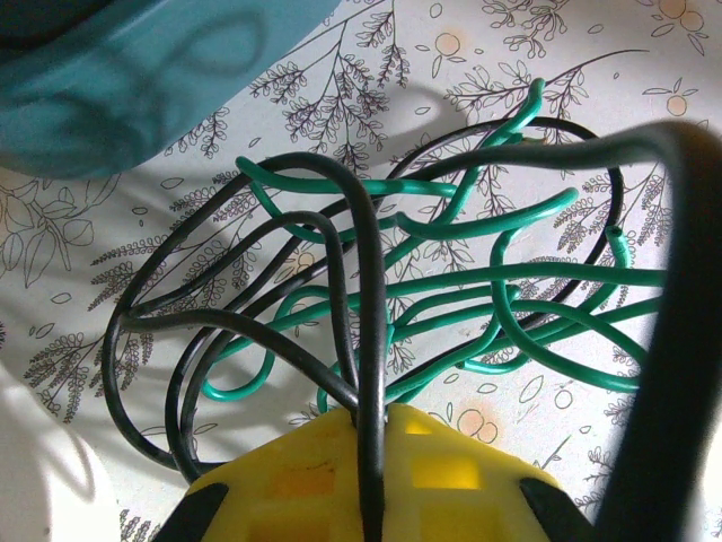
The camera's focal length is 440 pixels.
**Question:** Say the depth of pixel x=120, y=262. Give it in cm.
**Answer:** Approximately 13.4 cm.

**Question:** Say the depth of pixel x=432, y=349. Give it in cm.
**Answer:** Approximately 14.0 cm.

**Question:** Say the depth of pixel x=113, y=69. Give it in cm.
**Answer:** Approximately 8.5 cm.

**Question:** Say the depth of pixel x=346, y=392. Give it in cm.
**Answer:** Approximately 8.0 cm.

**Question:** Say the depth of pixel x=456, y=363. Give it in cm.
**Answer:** Approximately 13.8 cm.

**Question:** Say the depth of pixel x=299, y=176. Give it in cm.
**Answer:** Approximately 14.2 cm.

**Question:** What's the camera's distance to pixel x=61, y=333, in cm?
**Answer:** Approximately 12.9 cm.

